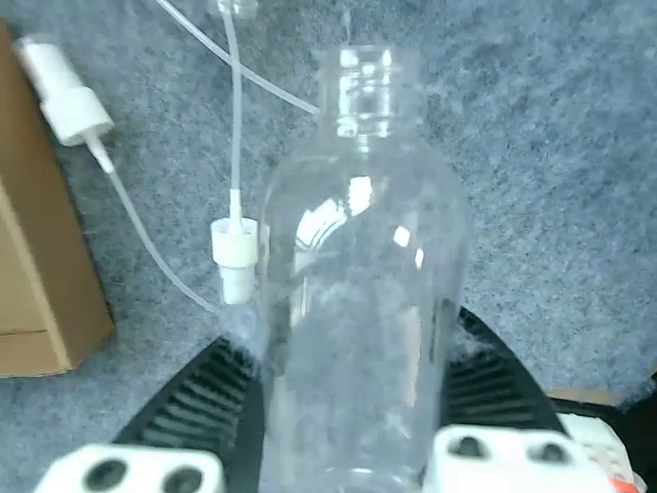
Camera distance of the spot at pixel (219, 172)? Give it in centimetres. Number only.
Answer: 21.8
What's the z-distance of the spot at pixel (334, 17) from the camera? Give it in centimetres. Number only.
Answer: 18.9
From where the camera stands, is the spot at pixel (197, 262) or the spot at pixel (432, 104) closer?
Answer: spot at pixel (432, 104)
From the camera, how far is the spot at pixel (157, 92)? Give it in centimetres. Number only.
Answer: 20.8
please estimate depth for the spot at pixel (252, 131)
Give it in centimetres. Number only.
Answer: 21.0
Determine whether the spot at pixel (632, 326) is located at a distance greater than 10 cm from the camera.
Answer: Yes
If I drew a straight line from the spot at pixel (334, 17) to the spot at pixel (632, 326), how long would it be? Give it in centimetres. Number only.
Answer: 19.5
